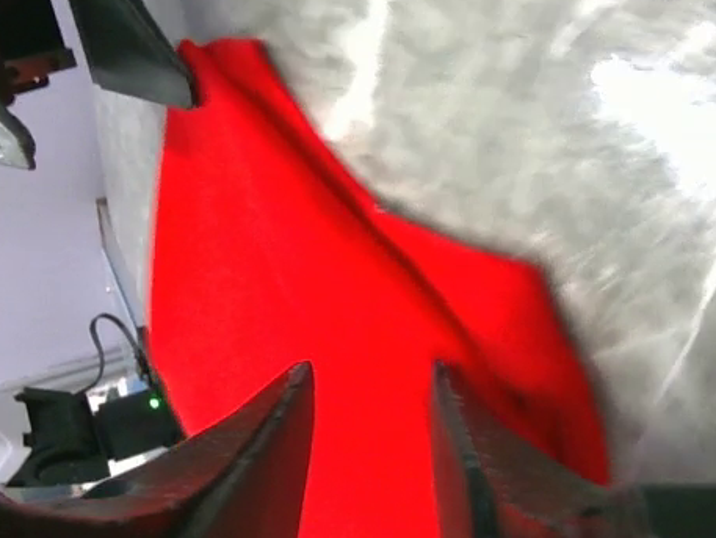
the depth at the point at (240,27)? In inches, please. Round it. roughly 10 inches
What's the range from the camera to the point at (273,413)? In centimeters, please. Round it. roughly 11 centimeters
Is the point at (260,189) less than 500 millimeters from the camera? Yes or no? yes
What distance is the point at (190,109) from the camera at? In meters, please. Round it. roughly 0.26 meters
